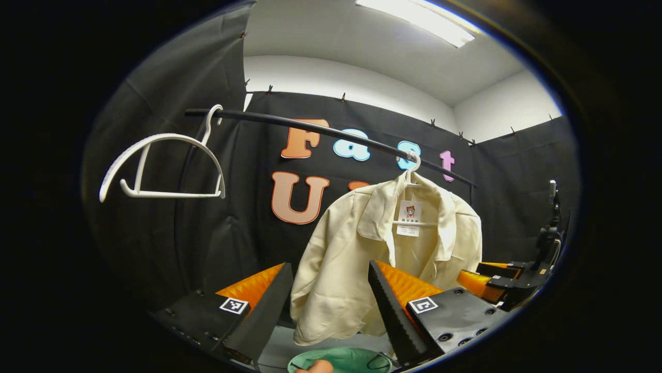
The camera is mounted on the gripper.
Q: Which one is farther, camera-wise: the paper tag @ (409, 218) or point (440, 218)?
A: The paper tag @ (409, 218)
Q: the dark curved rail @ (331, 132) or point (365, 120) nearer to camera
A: The dark curved rail @ (331, 132)
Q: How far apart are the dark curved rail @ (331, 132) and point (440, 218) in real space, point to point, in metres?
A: 0.284 m
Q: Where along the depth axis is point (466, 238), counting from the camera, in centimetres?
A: 24.4 cm
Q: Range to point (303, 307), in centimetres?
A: 32.0 cm
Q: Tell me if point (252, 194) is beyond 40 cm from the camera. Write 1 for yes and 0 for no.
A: 1
